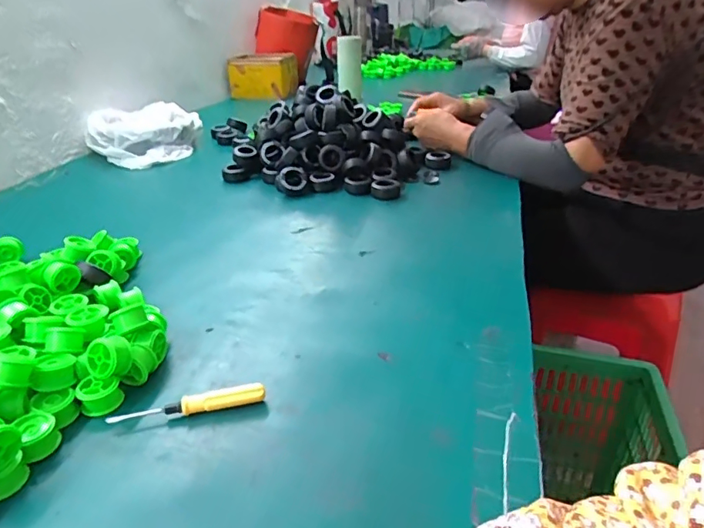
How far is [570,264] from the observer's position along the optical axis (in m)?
0.993

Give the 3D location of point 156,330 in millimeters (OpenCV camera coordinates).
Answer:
(-185, 63, 475)

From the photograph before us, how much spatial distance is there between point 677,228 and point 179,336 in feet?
2.837

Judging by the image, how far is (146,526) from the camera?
0.333 meters

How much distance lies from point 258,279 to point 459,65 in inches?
82.81

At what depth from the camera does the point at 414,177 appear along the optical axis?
936 mm

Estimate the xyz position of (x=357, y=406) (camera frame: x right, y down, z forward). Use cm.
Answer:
(0.4, 12.2, 43.0)

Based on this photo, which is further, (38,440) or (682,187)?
(682,187)

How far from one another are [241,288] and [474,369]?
0.930 feet

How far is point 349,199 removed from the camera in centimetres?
84.2

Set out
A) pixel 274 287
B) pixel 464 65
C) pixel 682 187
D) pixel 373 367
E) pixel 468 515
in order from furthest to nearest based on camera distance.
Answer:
pixel 464 65
pixel 682 187
pixel 274 287
pixel 373 367
pixel 468 515

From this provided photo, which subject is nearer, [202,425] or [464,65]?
[202,425]

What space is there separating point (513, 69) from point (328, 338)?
204.6cm

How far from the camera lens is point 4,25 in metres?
0.927

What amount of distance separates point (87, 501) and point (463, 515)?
0.855ft

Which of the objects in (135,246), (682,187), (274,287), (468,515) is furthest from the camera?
(682,187)

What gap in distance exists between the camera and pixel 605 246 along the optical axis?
0.966 m

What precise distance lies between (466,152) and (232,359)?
69.4cm

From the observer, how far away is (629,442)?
894 millimetres

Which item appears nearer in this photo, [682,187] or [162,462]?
[162,462]

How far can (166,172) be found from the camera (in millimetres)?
1013

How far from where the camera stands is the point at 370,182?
0.861 meters

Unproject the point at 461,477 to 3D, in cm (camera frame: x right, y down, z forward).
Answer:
(7.9, 15.5, 36.3)
